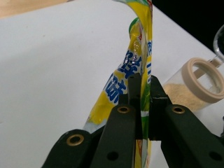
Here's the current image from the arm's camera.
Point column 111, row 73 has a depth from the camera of 293 mm.
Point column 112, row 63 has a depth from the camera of 308 mm.
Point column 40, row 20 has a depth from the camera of 311 mm.
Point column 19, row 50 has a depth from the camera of 261 mm.
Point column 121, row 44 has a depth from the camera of 347 mm.
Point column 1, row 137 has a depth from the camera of 191 mm.
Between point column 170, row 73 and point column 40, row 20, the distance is 297 mm.
